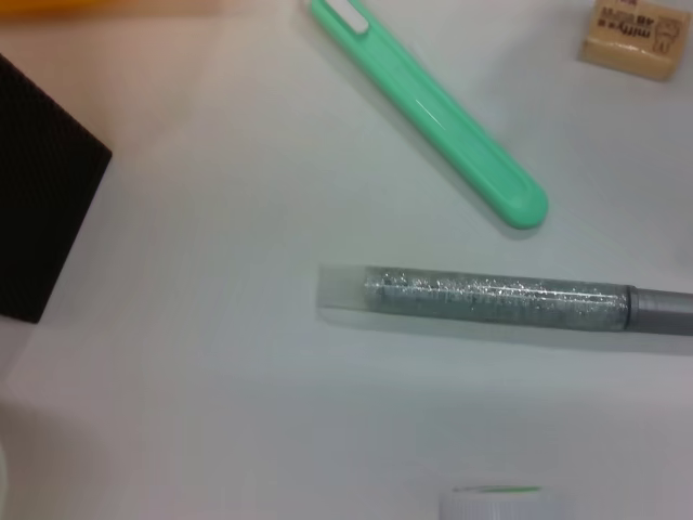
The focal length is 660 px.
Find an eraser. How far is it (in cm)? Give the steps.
Position in the image: (633, 38)
Edge pixels: (589, 24), (684, 49)
Size in pixels = sqrt((684 - 589)**2 + (49 - 24)**2) = 98 px
Physical size ~ 3.2 cm
Depth = focal length * physical size / size in pixels = 660 * 3.2 / 98 = 21.6 cm
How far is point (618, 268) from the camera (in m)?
0.22
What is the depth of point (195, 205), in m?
0.25
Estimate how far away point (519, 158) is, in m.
0.23
